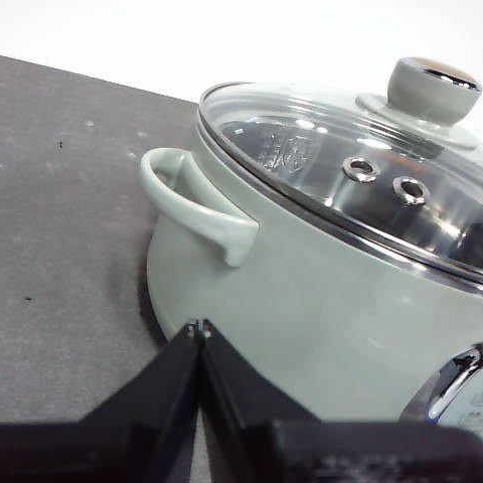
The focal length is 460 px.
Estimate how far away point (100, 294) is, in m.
0.320
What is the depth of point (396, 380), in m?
0.201
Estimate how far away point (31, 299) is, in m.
0.299
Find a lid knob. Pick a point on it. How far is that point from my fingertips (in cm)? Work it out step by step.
Where the fingertips would meet: at (198, 334), depth: about 13.3 cm
Lid knob: at (429, 90), depth: about 23.4 cm
Forward = object depth - fingertip depth = 23.4 - 13.3 = 10.1 cm
Right of the fingertips: about 11.8 cm
Down from the fingertips: about -10.5 cm
Distance = sqrt(forward^2 + right^2 + down^2) = sqrt(10.1^2 + 11.8^2 + (-10.5)^2) = 18.7 cm
